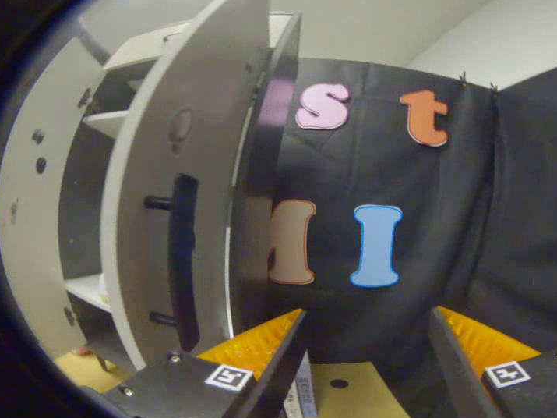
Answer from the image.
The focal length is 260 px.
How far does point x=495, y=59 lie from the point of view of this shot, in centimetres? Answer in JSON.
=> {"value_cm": 65.6}
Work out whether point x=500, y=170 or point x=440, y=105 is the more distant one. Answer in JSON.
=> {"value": "point x=440, y=105"}
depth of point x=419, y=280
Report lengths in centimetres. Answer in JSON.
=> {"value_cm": 71.6}
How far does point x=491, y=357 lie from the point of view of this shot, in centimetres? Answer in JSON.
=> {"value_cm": 5.8}
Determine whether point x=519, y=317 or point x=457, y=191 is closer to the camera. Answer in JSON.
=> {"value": "point x=519, y=317"}
